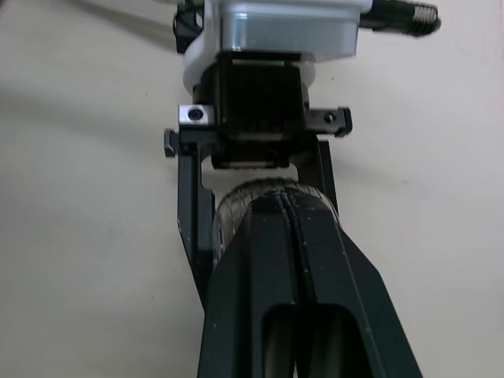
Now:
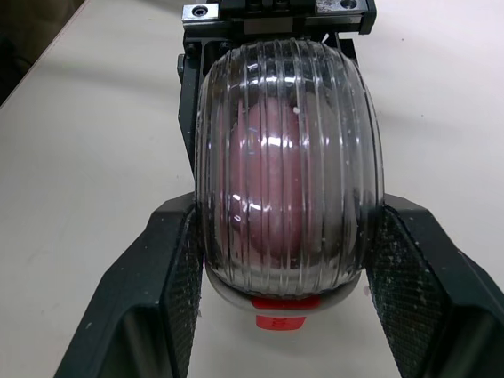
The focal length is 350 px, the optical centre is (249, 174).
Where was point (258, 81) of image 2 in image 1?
moved
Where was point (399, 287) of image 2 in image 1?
on the gripper
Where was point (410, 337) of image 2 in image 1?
on the gripper
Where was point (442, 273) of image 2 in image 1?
on the gripper
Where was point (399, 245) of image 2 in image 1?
on the gripper
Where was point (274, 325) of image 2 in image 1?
out of view
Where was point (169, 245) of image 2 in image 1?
on the gripper
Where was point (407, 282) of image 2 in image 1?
on the gripper
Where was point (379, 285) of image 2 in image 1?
on the gripper
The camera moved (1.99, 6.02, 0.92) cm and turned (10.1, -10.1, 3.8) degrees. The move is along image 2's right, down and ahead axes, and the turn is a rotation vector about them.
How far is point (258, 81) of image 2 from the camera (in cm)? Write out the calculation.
Match in image 1: it moved, so can't triangulate
Depth ~ 8.3 cm
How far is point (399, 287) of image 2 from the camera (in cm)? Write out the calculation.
Match in image 1: it moves with the camera, so can't triangulate
Depth ~ 7.1 cm
